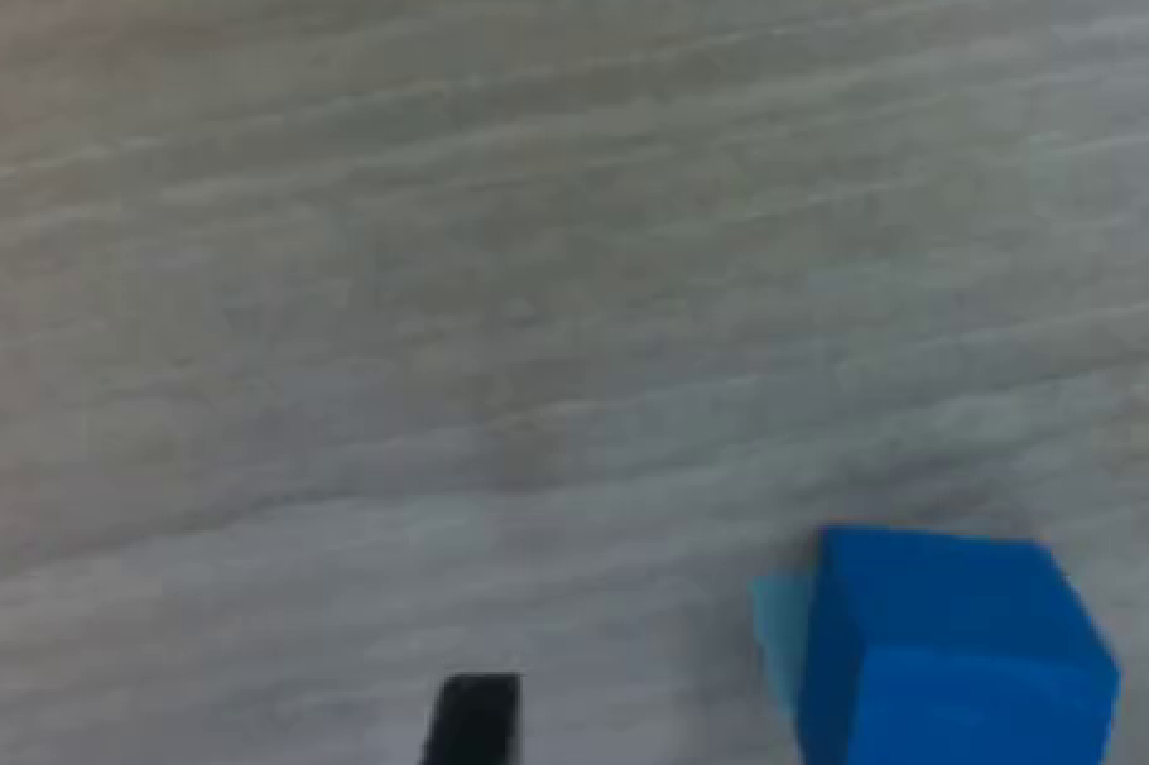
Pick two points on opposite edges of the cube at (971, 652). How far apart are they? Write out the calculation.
Physical span: about 3.2 cm
Opposite edges: (806, 652), (1107, 652)
Span in the image = 1107 - 806 = 301 px
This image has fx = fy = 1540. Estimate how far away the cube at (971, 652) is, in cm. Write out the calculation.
Distance from the camera = focal length * physical span / span in the image = 1540 * 3.2 / 301 = 16.4 cm
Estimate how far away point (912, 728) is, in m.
0.151
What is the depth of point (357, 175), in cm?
16.1
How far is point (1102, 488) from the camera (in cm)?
17.3
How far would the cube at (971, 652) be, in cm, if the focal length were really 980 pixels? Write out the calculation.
Distance from the camera = focal length * physical span / span in the image = 980 * 3.2 / 301 = 10.4 cm
